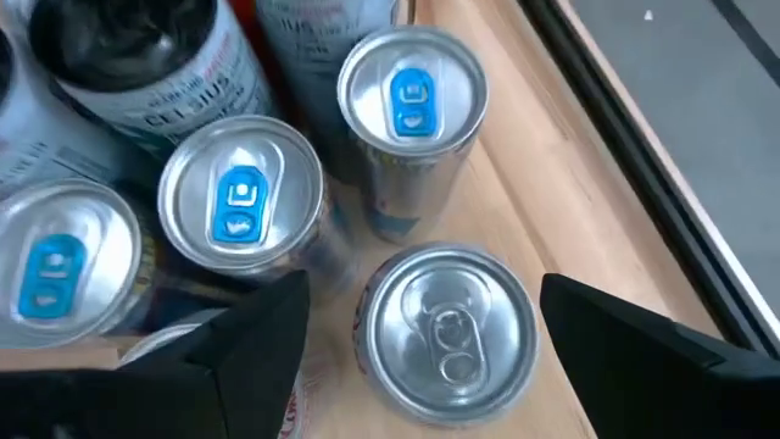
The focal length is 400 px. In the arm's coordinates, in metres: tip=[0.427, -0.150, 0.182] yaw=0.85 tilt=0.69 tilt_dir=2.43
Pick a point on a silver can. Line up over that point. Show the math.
Silver can: at (447, 323)
Going straight down, the gripper lands at: (431, 295)
Gap right in the picture ≈ 0.005 m
Gap up in the picture ≈ -0.009 m
Picture right, in the arm's axes = (cos(yaw), sin(yaw)) = (cos(0.85), sin(0.85)) = (0.660, 0.751)
Picture up, in the arm's axes = (-sin(yaw), cos(yaw)) = (-0.751, 0.660)
Move = gap right × picture right + gap up × picture up = 0.005 × (0.660, 0.751) + (-0.009) × (-0.751, 0.660) = (0.010, -0.002) m
Target = tip + move = (0.427, -0.150) + (0.010, -0.002) = (0.437, -0.152) m
Distance to move = √(0.010² + (-0.002)²) = 0.010 m
Lined up to begin with (within 0.02 m)? 0.010 < 0.02, so yes
